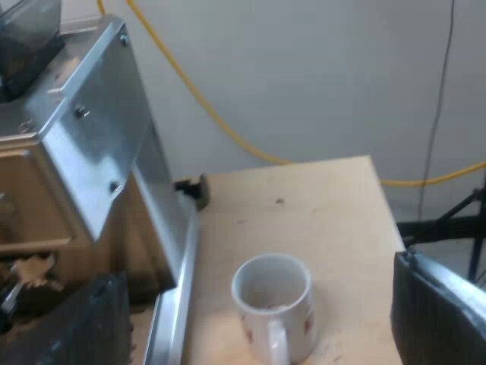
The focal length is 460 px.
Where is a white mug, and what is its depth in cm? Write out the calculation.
Pixel: (272, 284)
Opposite edges: (240, 313), (314, 305)
Size in pixels = sqrt((314 - 240)^2 + (313 - 305)^2) = 74 px
Actual size ≈ 7.8 cm
Depth = focal length * actual size / size in pixels = 460 * 7.8 / 74 = 48.5 cm
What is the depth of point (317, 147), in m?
1.343
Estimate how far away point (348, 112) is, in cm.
128.7
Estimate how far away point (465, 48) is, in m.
1.196
